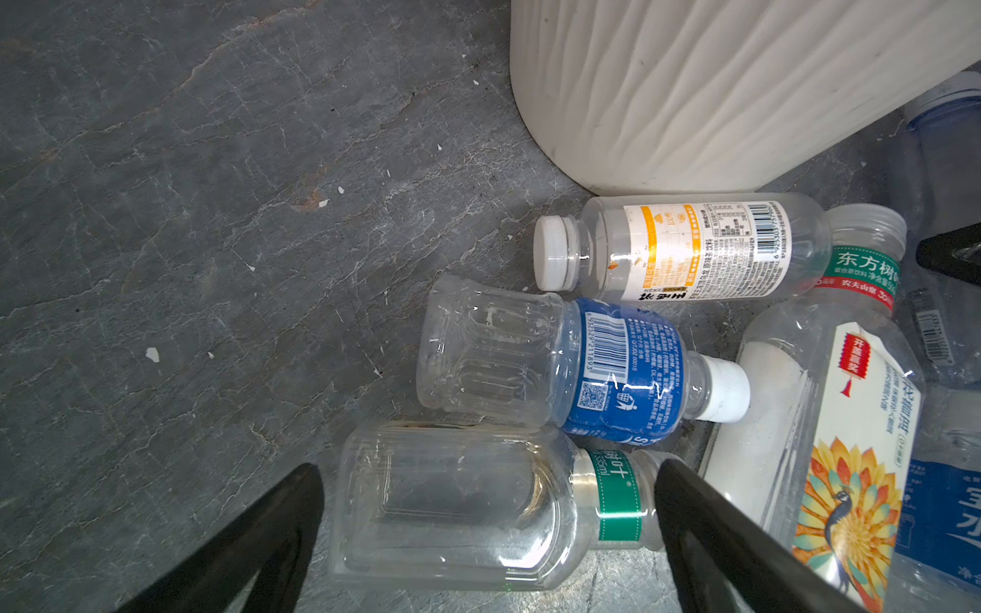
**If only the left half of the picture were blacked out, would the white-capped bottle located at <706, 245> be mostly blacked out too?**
no

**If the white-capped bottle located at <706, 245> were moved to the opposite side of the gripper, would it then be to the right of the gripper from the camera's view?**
no

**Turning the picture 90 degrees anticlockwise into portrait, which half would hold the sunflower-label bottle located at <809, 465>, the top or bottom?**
top

